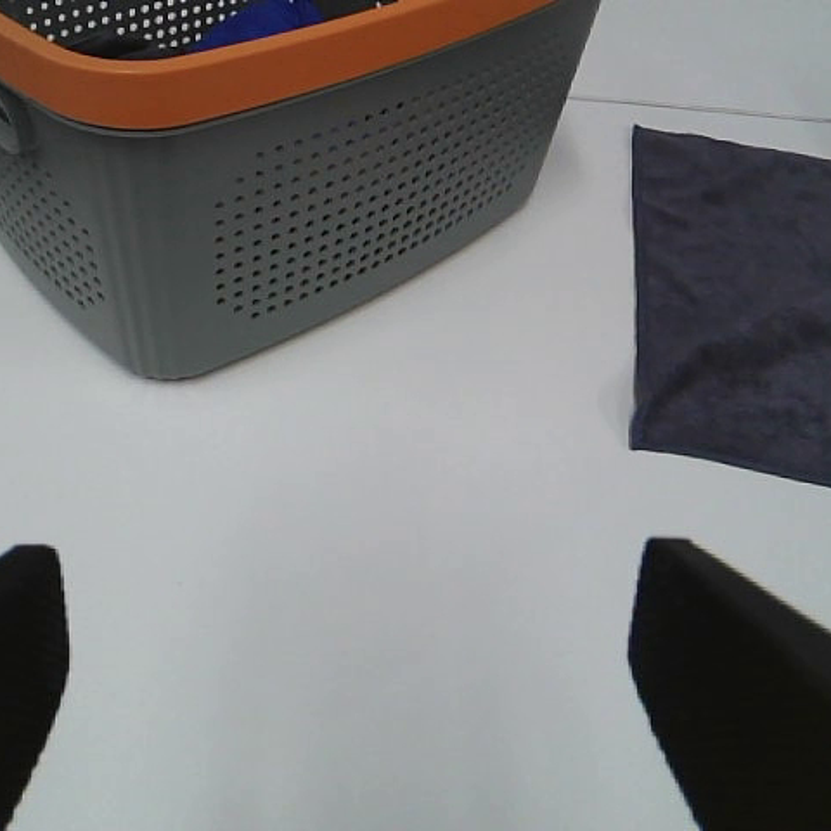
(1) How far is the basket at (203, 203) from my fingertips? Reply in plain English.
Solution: The basket is 28.4 centimetres away.
